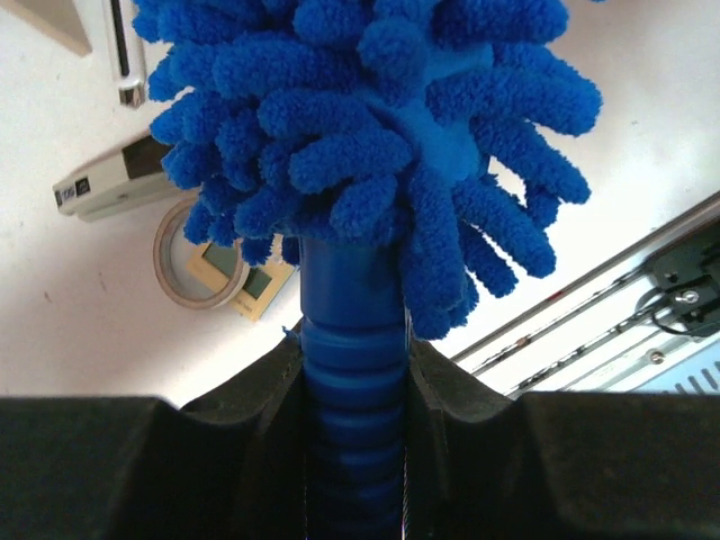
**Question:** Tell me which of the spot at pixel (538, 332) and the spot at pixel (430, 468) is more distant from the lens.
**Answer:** the spot at pixel (538, 332)

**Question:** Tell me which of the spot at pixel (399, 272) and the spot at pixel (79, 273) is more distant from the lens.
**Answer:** the spot at pixel (79, 273)

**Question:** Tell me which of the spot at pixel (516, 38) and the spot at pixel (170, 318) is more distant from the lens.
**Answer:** the spot at pixel (170, 318)

